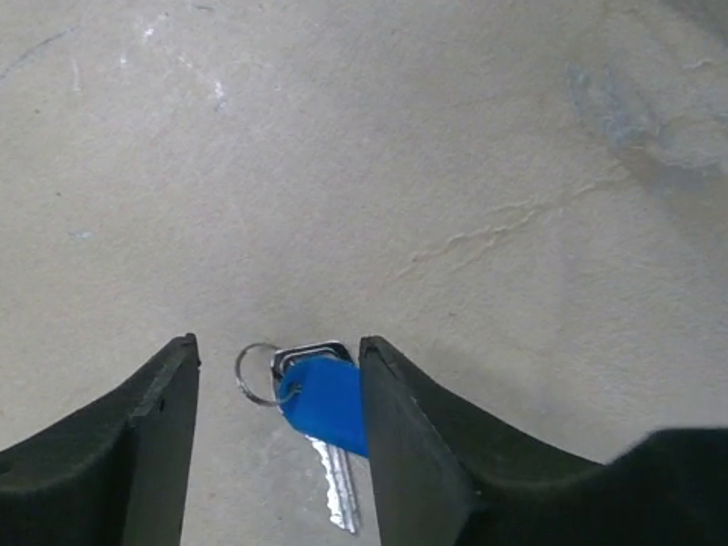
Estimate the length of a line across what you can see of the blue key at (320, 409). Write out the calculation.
True span ≈ 2.2 cm
Edge pixels: (316, 357), (323, 439)
Apparent span = √((323 - 316)² + (439 - 357)²) = 82 px
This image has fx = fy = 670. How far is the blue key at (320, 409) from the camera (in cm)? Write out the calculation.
Depth = focal length · true span / apparent span = 670 · 2.2 / 82 = 18.0 cm
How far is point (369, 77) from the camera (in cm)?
18.4
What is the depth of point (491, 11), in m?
0.177
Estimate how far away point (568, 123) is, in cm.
17.2
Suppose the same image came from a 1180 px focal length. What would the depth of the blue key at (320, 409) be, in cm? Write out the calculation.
Depth = focal length · true span / apparent span = 1180 · 2.2 / 82 = 31.7 cm
